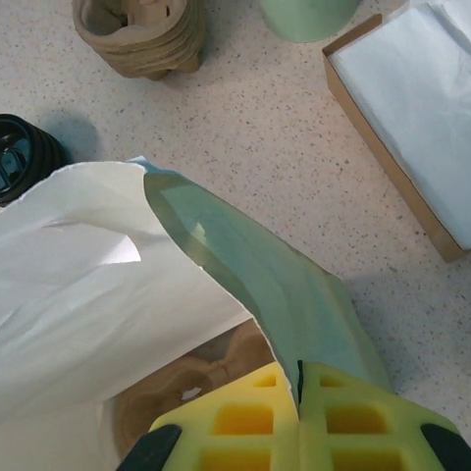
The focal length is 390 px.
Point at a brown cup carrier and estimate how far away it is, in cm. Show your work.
Location: (147, 38)
Endpoints: (83, 39), (204, 39)
Apparent size = 204 - 83 = 121 px
Real size: about 10.6 cm
Distance from the camera = focal length * real size / apparent size = 390 * 10.6 / 121 = 34.2 cm
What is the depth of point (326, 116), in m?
0.375
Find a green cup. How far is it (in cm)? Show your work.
Location: (297, 20)
Endpoints: (265, 21), (348, 21)
Apparent size = 348 - 265 = 83 px
Real size: about 8.5 cm
Distance from the camera = focal length * real size / apparent size = 390 * 8.5 / 83 = 39.9 cm
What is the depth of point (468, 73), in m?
0.310
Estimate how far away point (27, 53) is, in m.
0.465
